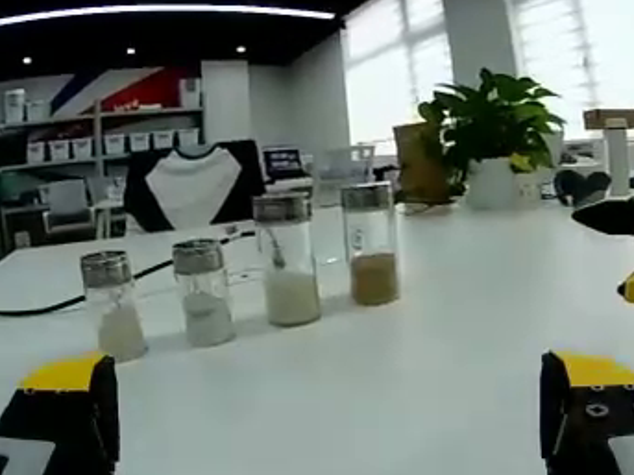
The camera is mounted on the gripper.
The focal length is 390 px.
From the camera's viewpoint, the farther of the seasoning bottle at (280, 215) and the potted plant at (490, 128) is the potted plant.
